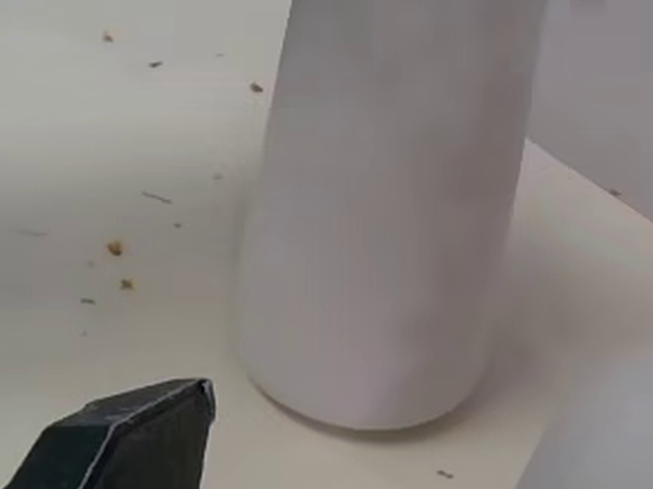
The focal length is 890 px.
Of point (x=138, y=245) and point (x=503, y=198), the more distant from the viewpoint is point (x=138, y=245).
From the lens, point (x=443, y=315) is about 24.7 cm away.
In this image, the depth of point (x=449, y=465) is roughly 25.5 cm.
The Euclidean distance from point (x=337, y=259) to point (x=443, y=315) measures 3.5 cm.
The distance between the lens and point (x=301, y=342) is 25.3 cm.
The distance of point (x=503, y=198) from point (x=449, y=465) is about 8.0 cm.
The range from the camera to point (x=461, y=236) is 23.5 cm.
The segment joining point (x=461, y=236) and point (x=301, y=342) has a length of 5.5 cm.
